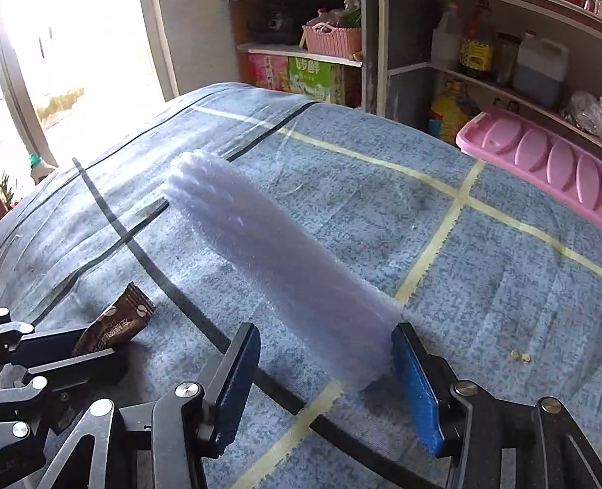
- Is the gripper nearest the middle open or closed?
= It's open.
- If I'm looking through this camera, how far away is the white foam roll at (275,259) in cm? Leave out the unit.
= 10.3
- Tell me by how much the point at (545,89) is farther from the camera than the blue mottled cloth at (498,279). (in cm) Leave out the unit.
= 44.7
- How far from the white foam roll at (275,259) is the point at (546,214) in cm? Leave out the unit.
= 17.9
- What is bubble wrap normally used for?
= It is used to cushion and protect fragile items during packing or shipping.
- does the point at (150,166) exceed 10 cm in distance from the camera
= yes
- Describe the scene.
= A roll of translucent bubble wrap lies on a table covered with a blue-grey cloth with dark and yellow stripes, with black gripper fingers in front of it. Another black gripper at the left is beside a small brown packet. Shelves with bottles and boxes stand behind the table, and bright light comes in from the left.
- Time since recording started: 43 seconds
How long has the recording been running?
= The recording has been running for 43 seconds.
